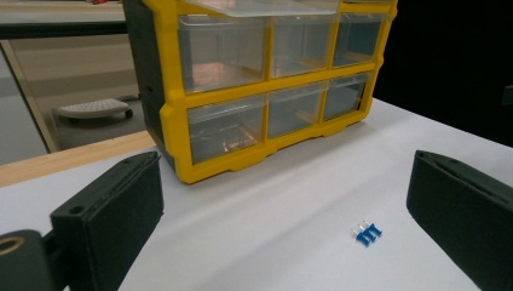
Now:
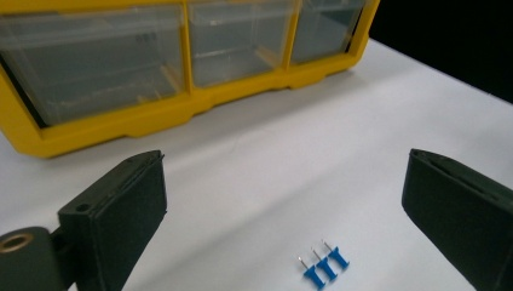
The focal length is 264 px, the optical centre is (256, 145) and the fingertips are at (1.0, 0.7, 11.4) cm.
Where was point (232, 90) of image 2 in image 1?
[288, 139]
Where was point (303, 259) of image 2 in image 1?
[354, 231]
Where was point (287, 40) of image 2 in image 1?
[320, 106]
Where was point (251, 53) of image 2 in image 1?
[293, 115]
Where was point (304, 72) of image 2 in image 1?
[331, 125]
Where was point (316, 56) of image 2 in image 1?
[338, 114]
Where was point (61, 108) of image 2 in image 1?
[199, 154]
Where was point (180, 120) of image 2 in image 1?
[259, 160]
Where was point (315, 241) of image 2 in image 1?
[359, 222]
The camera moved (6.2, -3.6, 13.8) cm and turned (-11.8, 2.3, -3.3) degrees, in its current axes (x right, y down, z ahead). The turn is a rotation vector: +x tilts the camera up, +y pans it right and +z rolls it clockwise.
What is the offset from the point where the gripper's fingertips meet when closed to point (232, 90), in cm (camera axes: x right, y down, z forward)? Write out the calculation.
Match in image 1: (288, 139)
Lens distortion: small
With the camera's turn undone = (288, 139) rotated by (11.8, -2.3, 3.3) degrees = (280, 85)
Parallax in x = 280 - 232 = 48 px
Pixels from centre = 280 - 256 = 24 px
Depth = (focal length × move right - pixels from centre × move ahead) / parallax = (264 × 6.2 - 24 × 13.8) / 48 = (1636.8 - 331.2) / 48 = 1305.6 / 48 = 27.2 cm
Right of the camera = (x - centre x) × depth / focal length = (232 - 256) × 27.2 / 264 = -2.5 cm
Down from the camera = (y - centre y) × depth / focal length = (90 - 145) × 27.2 / 264 = -5.7 cm
From the fingertips = (right, down, depth) - fingertips = (-2.5, -5.7, 27.2) - (1.0, 0.7, 11.4) = (-3.5, -6.4, 15.8) cm
Between the fingers? no
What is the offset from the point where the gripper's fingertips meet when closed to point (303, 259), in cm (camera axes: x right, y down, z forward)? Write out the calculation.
Match in image 1: (354, 231)
Lens distortion: small
With the camera's turn undone = (354, 231) rotated by (11.8, -2.3, 3.3) degrees = (335, 178)
Parallax in y = 178 - 259 = -81 px
Pixels from centre = 178 - 145 = 33 px
Depth = (focal length × move down - pixels from centre × move ahead) / parallax = (264 × (-3.6) - 33 × 13.8) / (-81) = (-950.4 - 455.4) / (-81) = -1405.8 / (-81) = 17.4 cm
Right of the camera = (x - centre x) × depth / focal length = (303 - 256) × 17.4 / 264 = 3.1 cm
Down from the camera = (y - centre y) × depth / focal length = (259 - 145) × 17.4 / 264 = 7.5 cm
From the fingertips = (right, down, depth) - fingertips = (3.1, 7.5, 17.4) - (1.0, 0.7, 11.4) = (2.1, 6.8, 6.0) cm
Between the fingers? no
